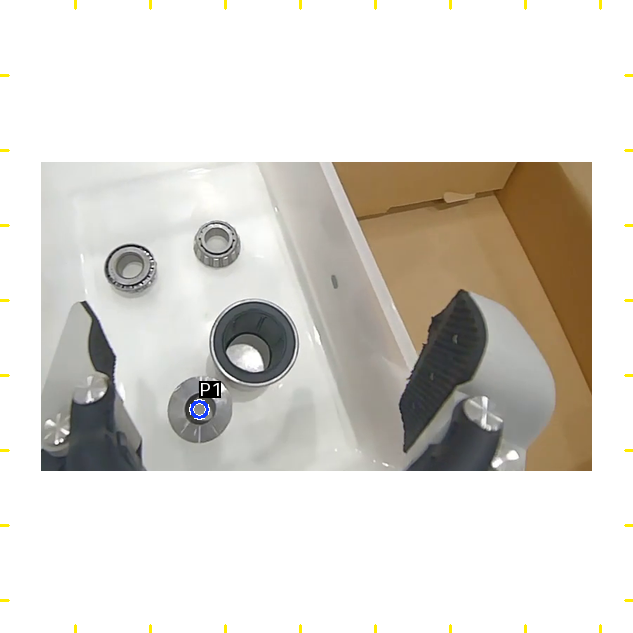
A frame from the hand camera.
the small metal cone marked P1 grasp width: 37 mm
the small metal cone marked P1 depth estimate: 197 mm
